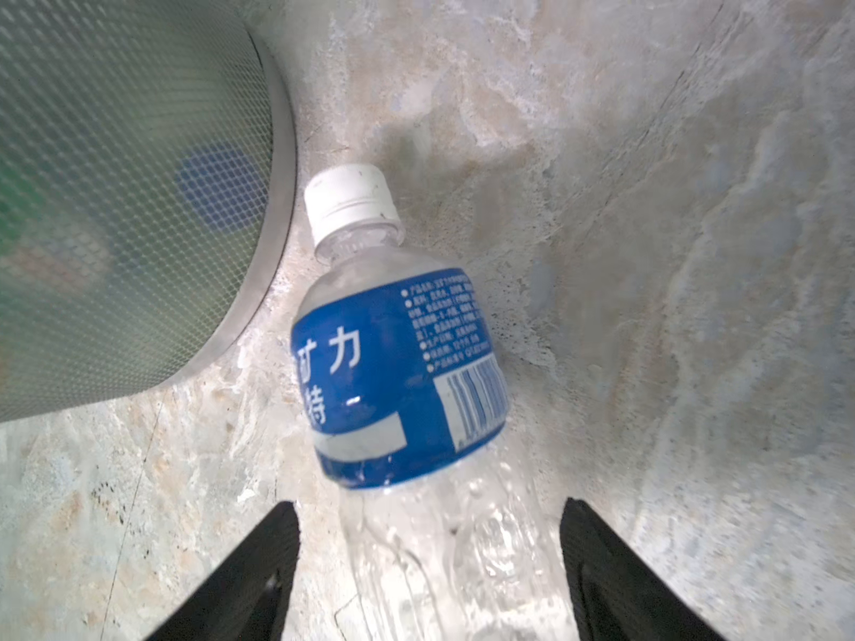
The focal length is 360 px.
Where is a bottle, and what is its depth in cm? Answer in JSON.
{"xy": [451, 544], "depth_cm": 14.5}
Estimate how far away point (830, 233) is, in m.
0.11
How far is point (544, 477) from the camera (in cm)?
13.6
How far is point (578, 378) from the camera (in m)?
0.13
